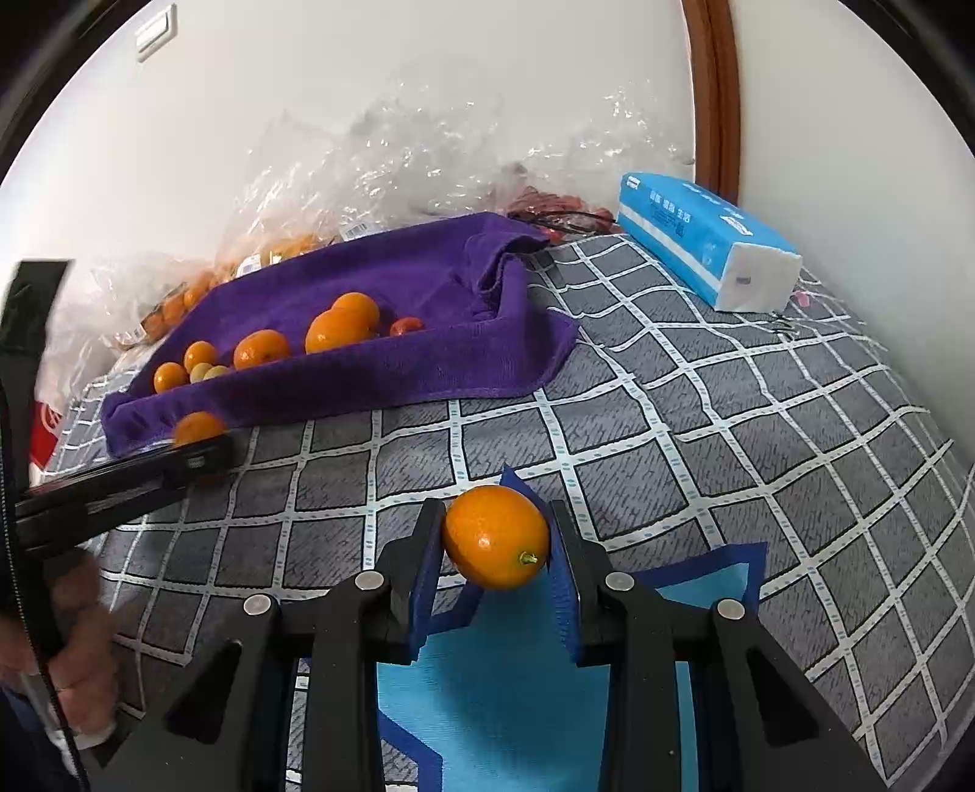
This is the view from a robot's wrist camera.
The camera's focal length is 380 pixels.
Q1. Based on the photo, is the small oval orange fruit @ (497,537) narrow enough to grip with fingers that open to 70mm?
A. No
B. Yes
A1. B

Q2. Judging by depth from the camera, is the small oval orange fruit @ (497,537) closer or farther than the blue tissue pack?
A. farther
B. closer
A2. B

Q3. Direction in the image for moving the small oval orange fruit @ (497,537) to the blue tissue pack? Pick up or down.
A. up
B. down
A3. A

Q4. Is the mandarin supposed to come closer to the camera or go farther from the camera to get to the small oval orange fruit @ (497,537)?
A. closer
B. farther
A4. A

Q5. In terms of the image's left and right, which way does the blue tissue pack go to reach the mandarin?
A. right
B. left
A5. B

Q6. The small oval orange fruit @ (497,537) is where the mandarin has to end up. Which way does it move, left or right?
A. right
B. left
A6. A

